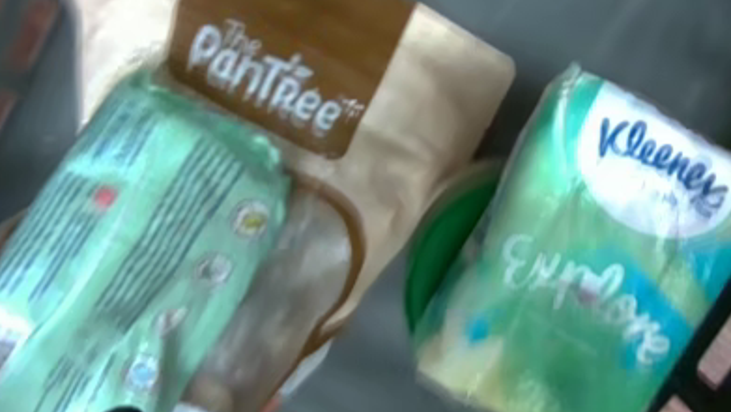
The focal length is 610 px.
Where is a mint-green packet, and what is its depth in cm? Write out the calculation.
Position in the image: (606, 246)
Opposite edges: (486, 212), (694, 330)
Span in the image = sqrt((694 - 486)^2 + (330 - 212)^2) = 239 px
Real span: about 5.1 cm
Distance = focal length * real span / span in the image = 610 * 5.1 / 239 = 13.0 cm
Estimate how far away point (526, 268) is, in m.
0.13
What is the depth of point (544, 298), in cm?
12.8
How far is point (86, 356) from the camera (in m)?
0.18
